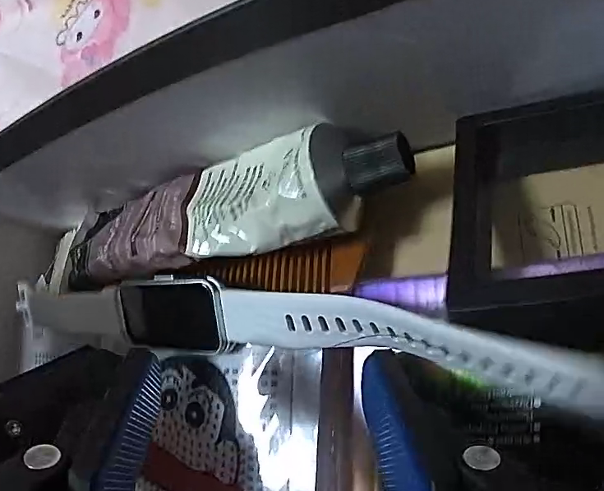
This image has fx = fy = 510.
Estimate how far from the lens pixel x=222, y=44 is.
approximately 10.8 cm
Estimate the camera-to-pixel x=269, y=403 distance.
approximately 14.6 cm
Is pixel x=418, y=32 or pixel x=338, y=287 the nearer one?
pixel x=418, y=32
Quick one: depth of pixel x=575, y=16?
approximately 9.3 cm
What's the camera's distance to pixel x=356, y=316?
approximately 11.8 cm
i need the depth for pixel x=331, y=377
approximately 13.9 cm
